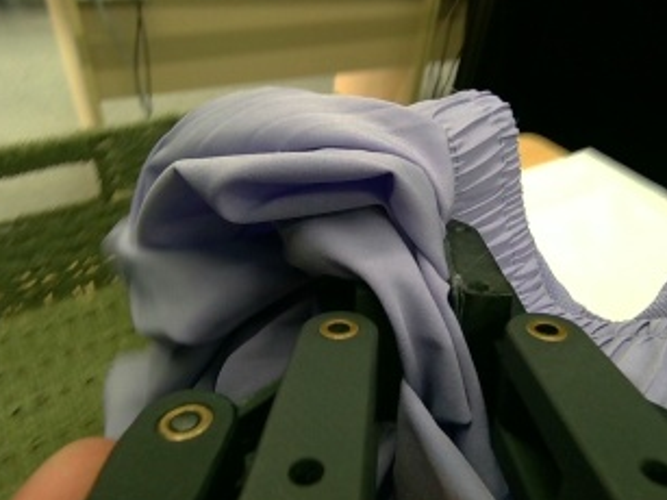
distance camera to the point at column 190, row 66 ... 1.401 m
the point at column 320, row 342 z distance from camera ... 0.073 m
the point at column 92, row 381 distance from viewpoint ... 0.299 m
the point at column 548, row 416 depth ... 0.059 m
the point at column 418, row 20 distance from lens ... 1.819 m
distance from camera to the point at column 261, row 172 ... 0.084 m
